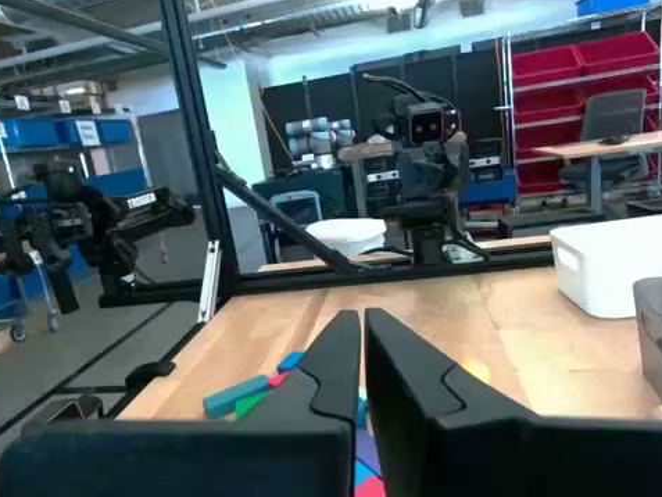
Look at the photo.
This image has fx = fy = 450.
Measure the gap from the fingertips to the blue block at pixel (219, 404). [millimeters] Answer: I estimate 385 mm.
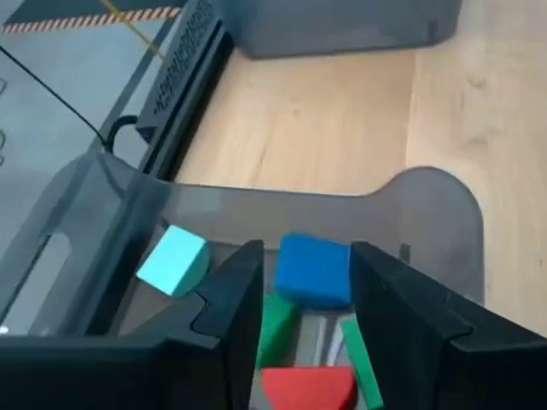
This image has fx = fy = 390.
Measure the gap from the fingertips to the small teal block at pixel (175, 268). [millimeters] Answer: I estimate 130 mm.
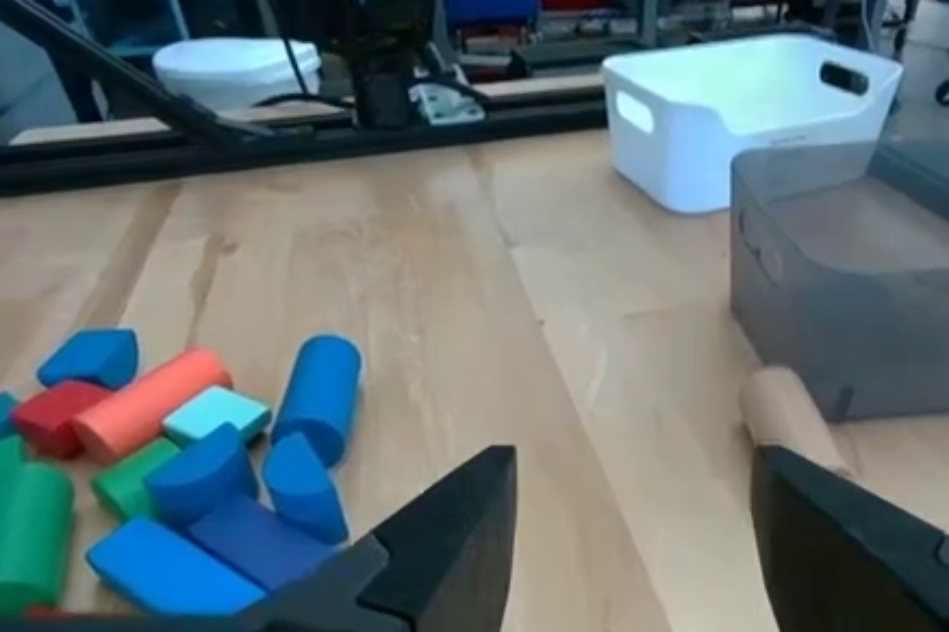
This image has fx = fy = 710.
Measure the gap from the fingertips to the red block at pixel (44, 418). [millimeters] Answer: I estimate 311 mm.
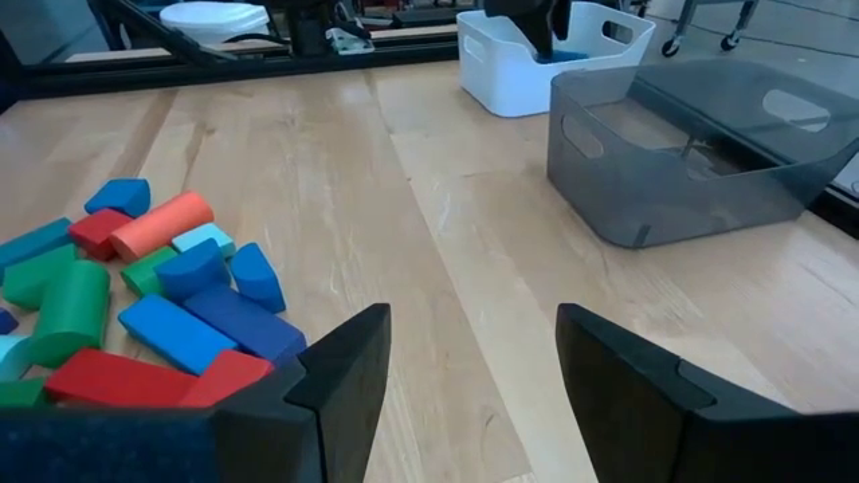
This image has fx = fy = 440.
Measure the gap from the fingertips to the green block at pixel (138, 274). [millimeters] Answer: I estimate 251 mm.
